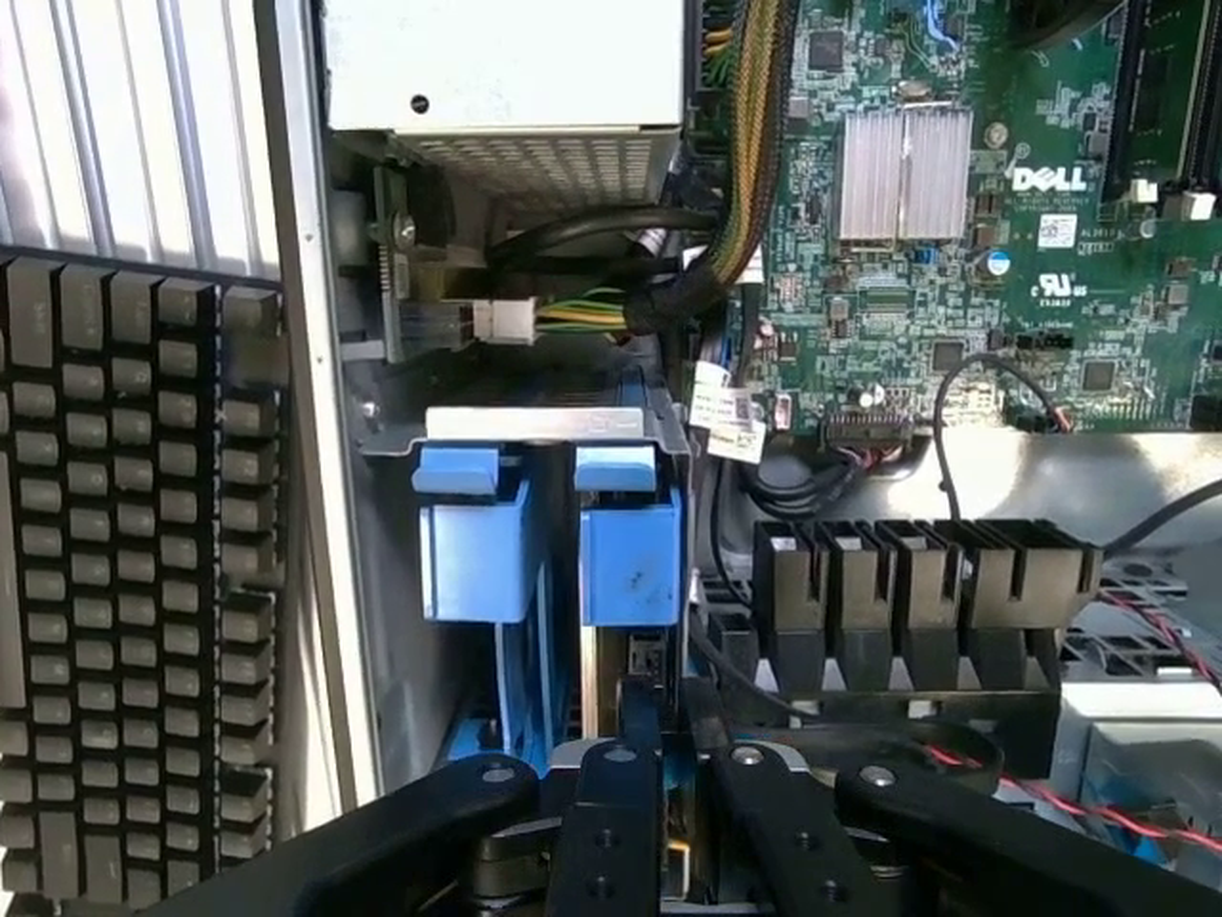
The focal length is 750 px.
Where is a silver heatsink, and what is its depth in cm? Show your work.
Location: (905, 157)
Endpoints: (905, 107), (905, 239)
Span in the image = 239 - 107 = 132 px
Real span ≈ 4.5 cm
Distance = focal length * real span / span in the image = 750 * 4.5 / 132 = 25.6 cm
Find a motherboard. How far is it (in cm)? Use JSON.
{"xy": [951, 224], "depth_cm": 26.5}
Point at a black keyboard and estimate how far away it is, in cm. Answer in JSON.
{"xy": [142, 535], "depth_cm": 30.2}
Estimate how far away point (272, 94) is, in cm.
12.8
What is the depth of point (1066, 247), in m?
0.274
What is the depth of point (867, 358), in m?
0.286
